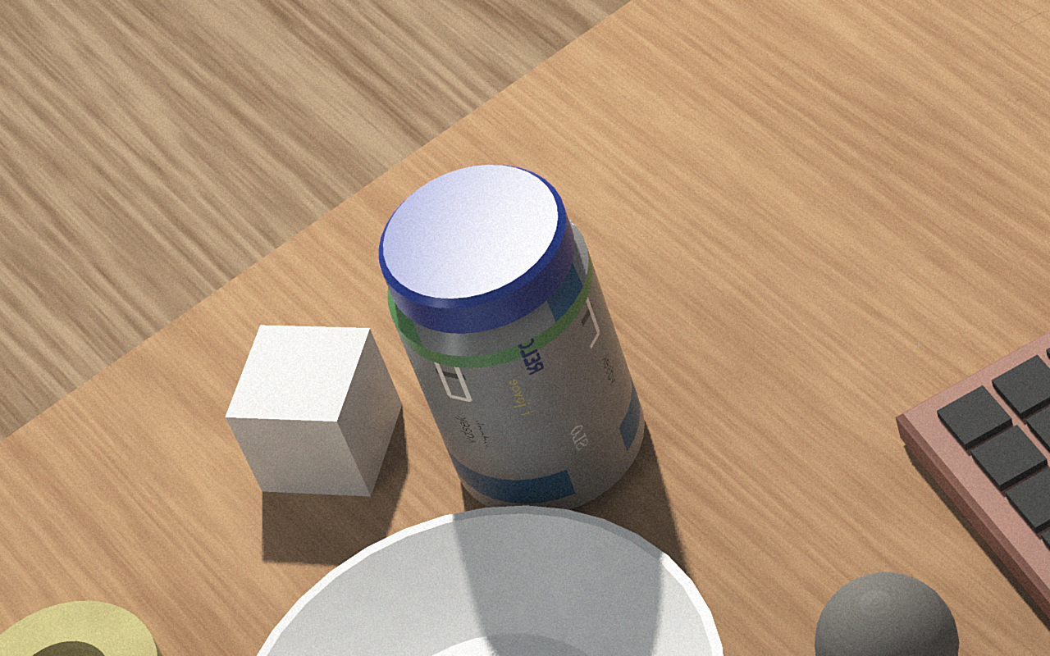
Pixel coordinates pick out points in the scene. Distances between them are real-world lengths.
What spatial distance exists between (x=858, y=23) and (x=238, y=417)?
26.1 centimetres

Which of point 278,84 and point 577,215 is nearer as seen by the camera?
point 577,215

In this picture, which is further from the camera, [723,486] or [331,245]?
[331,245]

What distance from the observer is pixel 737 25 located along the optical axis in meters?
1.078

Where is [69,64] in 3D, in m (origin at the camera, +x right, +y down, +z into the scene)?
(-0.365, -0.211, 2.504)

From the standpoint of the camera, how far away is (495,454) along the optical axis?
0.928 metres

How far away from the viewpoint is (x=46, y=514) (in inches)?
39.61

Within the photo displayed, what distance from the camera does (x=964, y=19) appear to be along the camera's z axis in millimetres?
1053

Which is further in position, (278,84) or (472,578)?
(278,84)

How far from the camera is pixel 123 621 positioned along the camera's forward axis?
3.093 feet

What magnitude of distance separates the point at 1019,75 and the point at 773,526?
0.636 ft

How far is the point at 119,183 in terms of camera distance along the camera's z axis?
7.860 ft

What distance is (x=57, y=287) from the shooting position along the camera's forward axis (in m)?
2.336

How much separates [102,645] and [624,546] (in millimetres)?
161

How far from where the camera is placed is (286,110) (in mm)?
2404

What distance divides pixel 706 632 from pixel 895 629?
59 millimetres

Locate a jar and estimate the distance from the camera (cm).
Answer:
(511,339), 89.2 cm

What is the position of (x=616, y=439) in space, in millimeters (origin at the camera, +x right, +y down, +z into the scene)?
(27, 33, 940)
